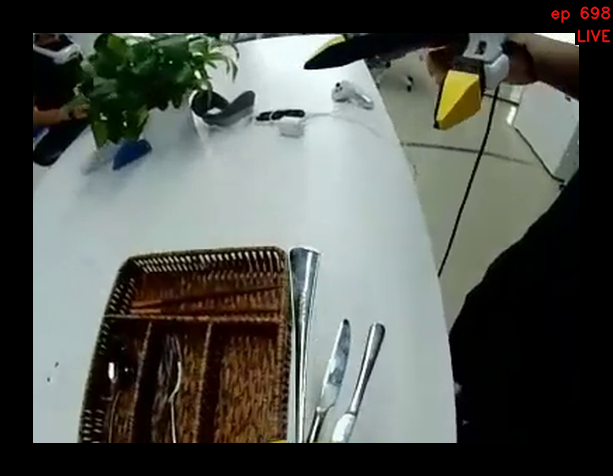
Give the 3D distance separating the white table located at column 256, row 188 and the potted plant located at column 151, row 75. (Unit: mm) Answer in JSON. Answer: {"result_mm": 336}
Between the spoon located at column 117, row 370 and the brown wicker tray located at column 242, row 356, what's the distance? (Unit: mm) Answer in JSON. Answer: {"result_mm": 180}
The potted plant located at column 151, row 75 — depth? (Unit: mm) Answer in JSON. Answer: {"result_mm": 478}
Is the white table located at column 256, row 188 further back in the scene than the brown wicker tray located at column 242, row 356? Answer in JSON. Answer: {"result": true}
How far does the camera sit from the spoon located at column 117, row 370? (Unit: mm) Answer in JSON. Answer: {"result_mm": 306}
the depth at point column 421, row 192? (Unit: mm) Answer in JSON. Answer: {"result_mm": 1549}
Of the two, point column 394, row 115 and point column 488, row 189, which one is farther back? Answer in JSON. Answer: {"result": "point column 394, row 115"}
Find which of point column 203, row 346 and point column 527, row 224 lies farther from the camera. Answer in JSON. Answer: {"result": "point column 527, row 224"}
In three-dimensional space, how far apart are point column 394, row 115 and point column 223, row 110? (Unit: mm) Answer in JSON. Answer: {"result_mm": 1836}
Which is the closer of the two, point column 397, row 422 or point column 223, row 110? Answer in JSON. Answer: {"result": "point column 397, row 422"}
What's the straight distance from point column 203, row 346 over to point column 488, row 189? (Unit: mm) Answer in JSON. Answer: {"result_mm": 1802}
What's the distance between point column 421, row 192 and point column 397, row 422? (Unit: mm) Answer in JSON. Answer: {"result_mm": 1464}
